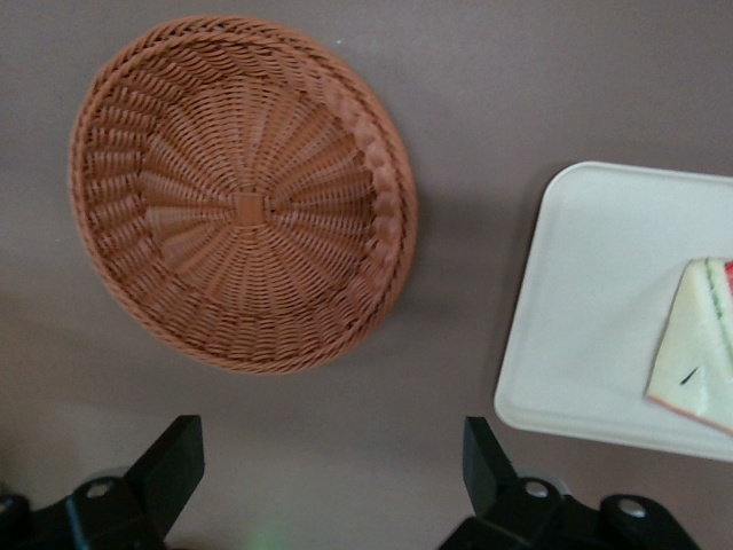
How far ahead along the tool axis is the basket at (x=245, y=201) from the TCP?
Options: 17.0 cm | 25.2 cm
25.2 cm
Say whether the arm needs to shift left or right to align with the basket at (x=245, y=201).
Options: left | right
left
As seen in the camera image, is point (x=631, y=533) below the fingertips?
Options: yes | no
yes
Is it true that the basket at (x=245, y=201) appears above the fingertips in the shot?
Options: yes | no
yes
